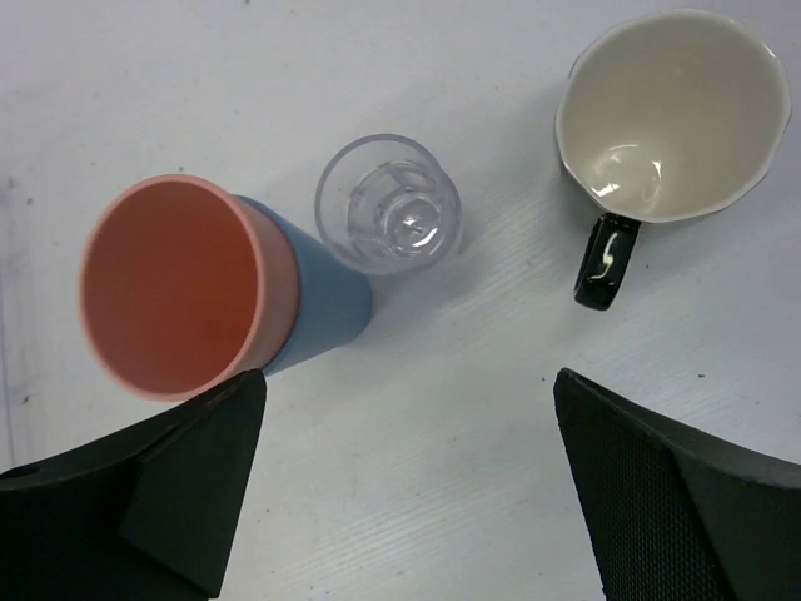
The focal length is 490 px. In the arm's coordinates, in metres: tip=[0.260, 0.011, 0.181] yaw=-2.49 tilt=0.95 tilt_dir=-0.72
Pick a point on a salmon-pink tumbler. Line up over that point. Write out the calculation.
Salmon-pink tumbler: at (175, 286)
Spot straight below the gripper: (482, 348)
Offset right in the picture ≈ -0.132 m
Offset up in the picture ≈ 0.033 m
Picture right, in the arm's axes = (cos(yaw), sin(yaw)) = (cos(-2.49), sin(-2.49)) = (-0.795, -0.606)
Picture up, in the arm's axes = (-sin(yaw), cos(yaw)) = (0.606, -0.795)
Move = offset right × picture right + offset up × picture up = -0.132 × (-0.795, -0.606) + 0.033 × (0.606, -0.795) = (0.125, 0.054) m
Target = tip + move = (0.260, 0.011) + (0.125, 0.054) = (0.385, 0.065) m
Length of the move = √(0.125² + 0.054²) = 0.136 m
Lined up to begin with (within 0.02 m)? 0.136 ≥ 0.02, so no
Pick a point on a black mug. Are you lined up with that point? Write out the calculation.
Black mug: at (671, 112)
Spot straight below the gripper: (482, 348)
Offset right in the picture ≈ 0.099 m
Offset up in the picture ≈ 0.115 m
Picture right, in the arm's axes = (cos(yaw), sin(yaw)) = (cos(-2.49), sin(-2.49)) = (-0.795, -0.606)
Picture up, in the arm's axes = (-sin(yaw), cos(yaw)) = (0.606, -0.795)
Move = offset right × picture right + offset up × picture up = 0.099 × (-0.795, -0.606) + 0.115 × (0.606, -0.795) = (-0.009, -0.151) m
Target = tip + move = (0.260, 0.011) + (-0.009, -0.151) = (0.251, -0.140) m
Length of the move = √((-0.009)² + (-0.151)²) = 0.151 m
Lined up (within 0.02 m)? 0.151 ≥ 0.02, so no
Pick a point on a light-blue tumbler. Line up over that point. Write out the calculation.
Light-blue tumbler: at (328, 311)
Spot straight below the gripper: (482, 348)
Offset right in the picture ≈ -0.062 m
Offset up in the picture ≈ 0.021 m
Picture right, in the arm's axes = (cos(yaw), sin(yaw)) = (cos(-2.49), sin(-2.49)) = (-0.795, -0.606)
Picture up, in the arm's axes = (-sin(yaw), cos(yaw)) = (0.606, -0.795)
Move = offset right × picture right + offset up × picture up = -0.062 × (-0.795, -0.606) + 0.021 × (0.606, -0.795) = (0.062, 0.021) m
Target = tip + move = (0.260, 0.011) + (0.062, 0.021) = (0.322, 0.032) m
Length of the move = √(0.062² + 0.021²) = 0.065 m
Lined up to begin with (within 0.02 m)? 0.065 ≥ 0.02, so no
